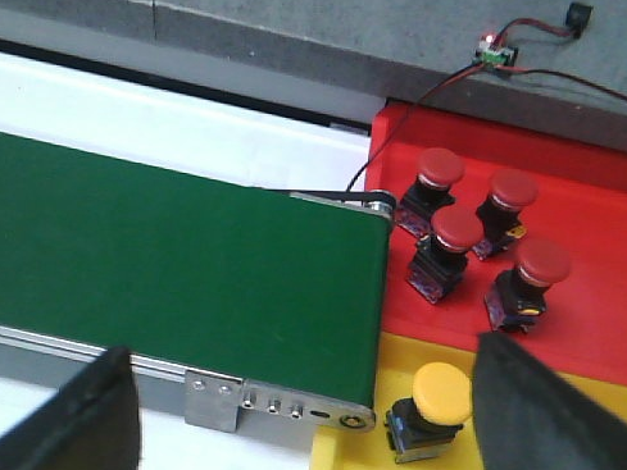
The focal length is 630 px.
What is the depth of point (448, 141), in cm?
59.9
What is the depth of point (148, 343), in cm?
37.3
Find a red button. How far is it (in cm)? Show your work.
Location: (440, 165)
Edge pixels: (418, 167), (463, 167)
Span in the image = 463 - 418 = 45 px
True span ~ 3.5 cm
Distance from the camera = focal length * true span / span in the image = 630 * 3.5 / 45 = 49.0 cm
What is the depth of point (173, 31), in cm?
57.0
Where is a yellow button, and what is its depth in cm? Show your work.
Location: (440, 393)
Edge pixels: (442, 363), (442, 424)
Span in the image = 424 - 363 = 61 px
True span ~ 3.6 cm
Distance from the camera = focal length * true span / span in the image = 630 * 3.6 / 61 = 37.2 cm
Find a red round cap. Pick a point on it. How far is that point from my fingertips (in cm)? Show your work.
Where the fingertips would meet: pixel (310, 387), depth ~ 11.7 cm
Red round cap: pixel (543, 261), depth ~ 44.4 cm
Ahead = object depth - fingertip depth = 44.4 - 11.7 = 32.7 cm
Right of the fingertips ~ 16.6 cm
Down from the fingertips ~ 0.0 cm
Total distance = sqrt(ahead**2 + right**2 + down**2) = sqrt(32.7**2 + 16.6**2 + 0.0**2) = 36.7 cm
